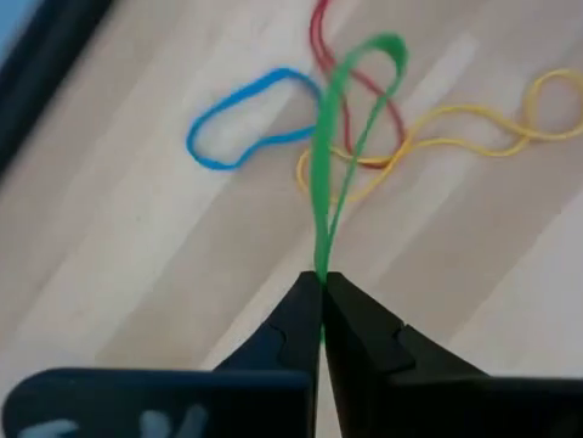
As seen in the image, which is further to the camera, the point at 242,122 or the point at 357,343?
the point at 242,122

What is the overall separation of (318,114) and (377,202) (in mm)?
53

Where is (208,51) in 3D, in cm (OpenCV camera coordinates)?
(-4.2, -8.4, 19.7)

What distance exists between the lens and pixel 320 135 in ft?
0.652

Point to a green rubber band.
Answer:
(349, 122)

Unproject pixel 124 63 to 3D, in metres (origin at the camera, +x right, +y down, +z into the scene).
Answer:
(-0.086, -0.080, 0.198)

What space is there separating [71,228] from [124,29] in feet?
0.352

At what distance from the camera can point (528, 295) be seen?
20.2 cm

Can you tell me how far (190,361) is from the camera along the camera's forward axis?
8.26 inches

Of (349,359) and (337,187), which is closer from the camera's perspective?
(349,359)

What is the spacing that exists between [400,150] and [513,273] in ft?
0.277

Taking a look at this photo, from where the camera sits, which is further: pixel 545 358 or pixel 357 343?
pixel 545 358

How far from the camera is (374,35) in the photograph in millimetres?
195

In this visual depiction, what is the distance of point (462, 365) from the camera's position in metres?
0.061

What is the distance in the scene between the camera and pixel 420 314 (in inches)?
8.06

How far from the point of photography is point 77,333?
8.27 inches

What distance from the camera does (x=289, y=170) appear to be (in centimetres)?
20.1

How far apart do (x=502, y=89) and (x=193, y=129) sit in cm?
15.3
